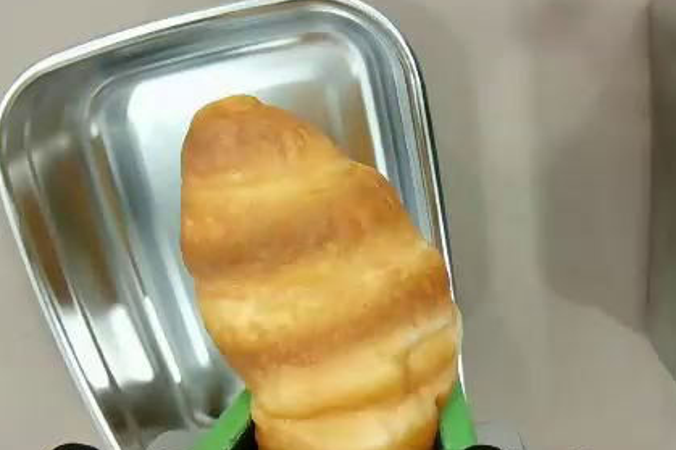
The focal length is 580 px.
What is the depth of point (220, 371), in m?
0.242
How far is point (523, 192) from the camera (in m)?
0.220
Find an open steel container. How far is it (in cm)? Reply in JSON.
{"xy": [75, 205], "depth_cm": 19.3}
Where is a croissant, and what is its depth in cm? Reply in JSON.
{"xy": [313, 310], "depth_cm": 10.5}
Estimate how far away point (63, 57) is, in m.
0.144
